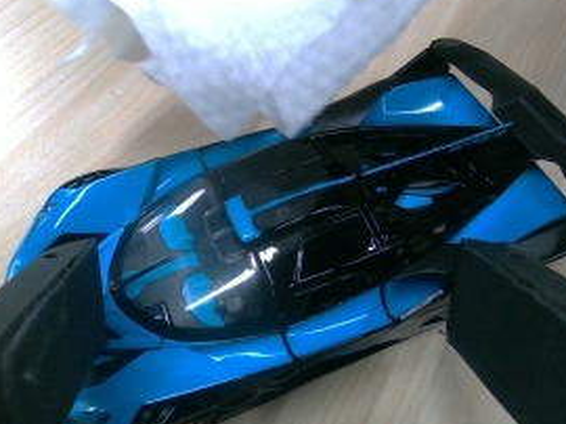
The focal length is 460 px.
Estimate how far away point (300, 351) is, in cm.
8.7
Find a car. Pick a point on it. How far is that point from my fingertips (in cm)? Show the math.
Where the fingertips would meet: at (271, 267), depth ≈ 11.4 cm
Car: at (279, 240), depth ≈ 9.1 cm
Ahead = object depth − fingertip depth = 9.1 − 11.4 = -2.3 cm
Right of the fingertips ≈ 0.0 cm
Down from the fingertips ≈ -0.7 cm
Straight-line distance = √(ahead² + right² + down²) = √((-2.3)² + 0.0² + (-0.7)²) = 2.4 cm
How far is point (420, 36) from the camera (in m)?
0.181
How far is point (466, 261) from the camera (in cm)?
8.6
